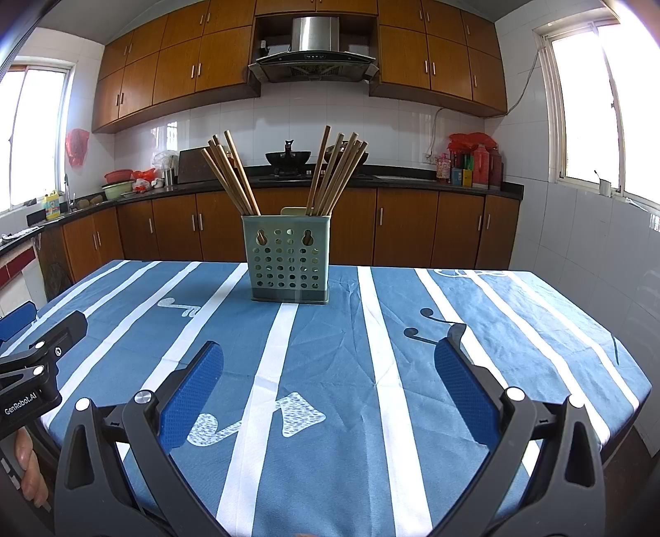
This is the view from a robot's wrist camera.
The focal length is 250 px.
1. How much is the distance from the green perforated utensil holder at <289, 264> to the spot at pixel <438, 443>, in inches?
It comes to 12.5in.
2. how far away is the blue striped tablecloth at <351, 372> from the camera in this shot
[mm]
The camera is 273mm from the blue striped tablecloth at <351, 372>.
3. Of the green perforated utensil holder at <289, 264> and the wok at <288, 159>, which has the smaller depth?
The green perforated utensil holder is closest.
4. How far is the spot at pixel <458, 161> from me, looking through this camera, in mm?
It's roughly 1825mm from the lens.
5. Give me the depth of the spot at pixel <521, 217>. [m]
The camera is 1.527m from the spot at pixel <521, 217>.
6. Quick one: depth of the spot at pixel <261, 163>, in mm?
Looks like 1918mm.
